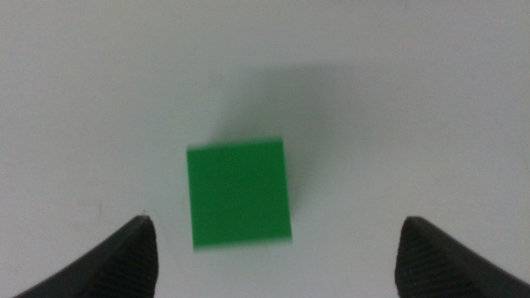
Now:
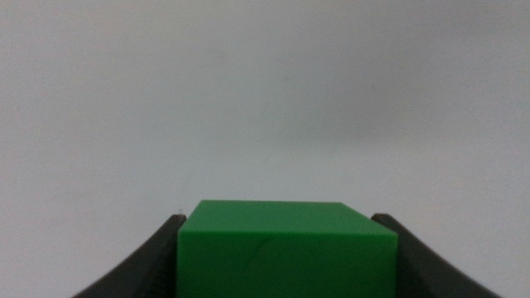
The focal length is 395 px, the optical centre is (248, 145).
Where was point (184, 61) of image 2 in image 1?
[193, 85]
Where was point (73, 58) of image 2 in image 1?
[109, 85]
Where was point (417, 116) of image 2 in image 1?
[382, 126]
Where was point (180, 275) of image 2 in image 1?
on the gripper
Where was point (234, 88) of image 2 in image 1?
[232, 106]
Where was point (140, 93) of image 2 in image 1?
[159, 110]
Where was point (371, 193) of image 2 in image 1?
[345, 189]
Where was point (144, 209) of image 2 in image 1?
[162, 201]
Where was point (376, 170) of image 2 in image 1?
[348, 170]
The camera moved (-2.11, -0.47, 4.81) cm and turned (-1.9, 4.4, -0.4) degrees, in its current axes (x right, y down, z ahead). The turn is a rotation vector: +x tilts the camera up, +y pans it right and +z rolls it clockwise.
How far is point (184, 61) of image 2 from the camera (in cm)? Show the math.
Match in image 1: (193, 85)
Lens distortion: small
With the camera's turn undone = (193, 85) rotated by (1.9, -4.4, 0.4) degrees = (162, 70)
Parallax in x = 162 - 184 = -22 px
Pixels from centre = 162 - 248 = -86 px
Depth = (focal length * move right - pixels from centre * move ahead) / parallax = (395 * (-2.11) - (-86) * 4.81) / (-22) = (-833.45 - (-413.66)) / (-22) = -419.79 / (-22) = 19.1 cm
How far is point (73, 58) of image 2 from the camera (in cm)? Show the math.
Match in image 1: (109, 85)
Lens distortion: small
With the camera's turn undone = (109, 85) rotated by (1.9, -4.4, 0.4) degrees = (73, 68)
Parallax in y = 68 - 58 = 10 px
Pixels from centre = 68 - 145 = -77 px
Depth = (focal length * move down - pixels from centre * move ahead) / parallax = (395 * (-0.47) - (-77) * 4.81) / 10 = (-185.65 - (-370.37)) / 10 = 184.72 / 10 = 18.5 cm
